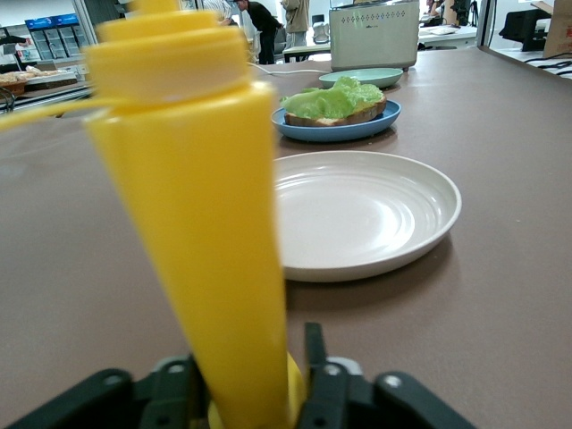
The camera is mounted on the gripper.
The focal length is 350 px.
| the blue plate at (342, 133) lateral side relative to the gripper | Right. |
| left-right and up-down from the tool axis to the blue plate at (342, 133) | Right: 8.5 cm and up: 13.3 cm. |
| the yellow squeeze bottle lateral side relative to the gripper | Left. |
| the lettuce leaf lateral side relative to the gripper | Right. |
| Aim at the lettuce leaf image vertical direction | Up. |
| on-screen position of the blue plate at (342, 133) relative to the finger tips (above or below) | Above. |
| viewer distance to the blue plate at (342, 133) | 45.1 cm. |
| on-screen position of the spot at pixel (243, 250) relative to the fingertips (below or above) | Above. |
